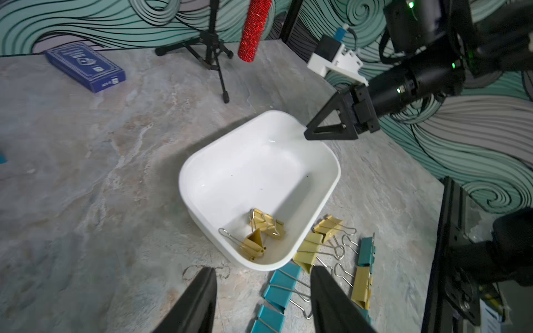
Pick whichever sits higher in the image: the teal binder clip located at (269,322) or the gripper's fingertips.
The gripper's fingertips.

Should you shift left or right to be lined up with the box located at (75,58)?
Left.

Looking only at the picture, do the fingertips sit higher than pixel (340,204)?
No.

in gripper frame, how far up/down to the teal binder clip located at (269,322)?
Down 0.149 m.

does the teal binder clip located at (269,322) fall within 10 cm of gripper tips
No.

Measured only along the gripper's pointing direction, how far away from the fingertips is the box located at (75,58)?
0.290 m.

